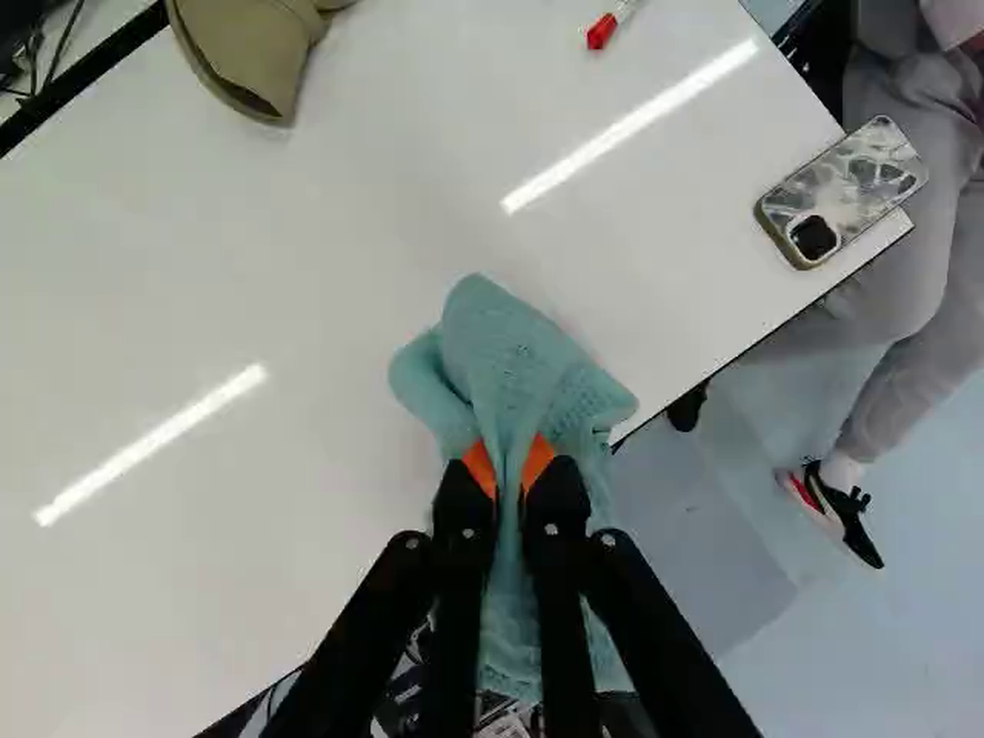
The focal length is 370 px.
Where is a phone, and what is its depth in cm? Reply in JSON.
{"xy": [846, 192], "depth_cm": 32.3}
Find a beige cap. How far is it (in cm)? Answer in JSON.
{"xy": [254, 46], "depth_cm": 31.5}
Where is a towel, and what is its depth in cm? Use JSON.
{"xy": [523, 362], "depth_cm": 19.7}
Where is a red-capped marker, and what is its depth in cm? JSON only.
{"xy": [603, 31], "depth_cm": 32.6}
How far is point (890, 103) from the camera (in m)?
0.49
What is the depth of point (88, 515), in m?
0.33
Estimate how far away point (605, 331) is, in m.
0.33
